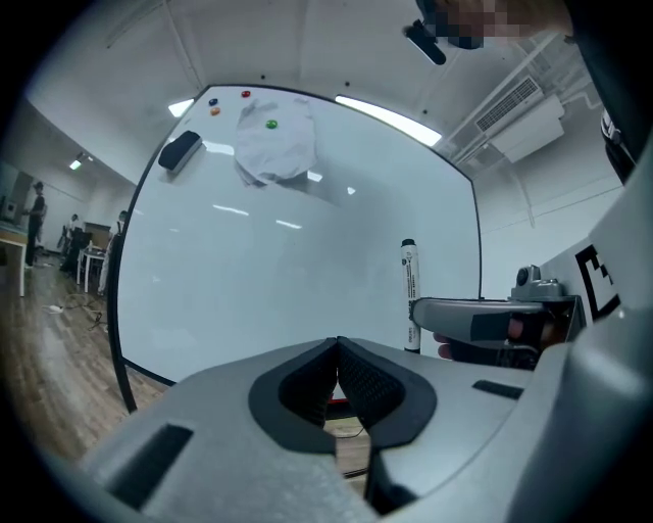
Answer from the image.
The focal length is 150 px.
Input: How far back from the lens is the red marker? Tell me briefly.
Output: I don't see any red marker in this image.
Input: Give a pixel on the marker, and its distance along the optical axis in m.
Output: x=410, y=290, 0.137 m
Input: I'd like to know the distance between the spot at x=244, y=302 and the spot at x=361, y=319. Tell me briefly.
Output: They're about 0.260 m apart.
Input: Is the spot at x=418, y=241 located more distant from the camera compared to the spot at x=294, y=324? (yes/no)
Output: Yes
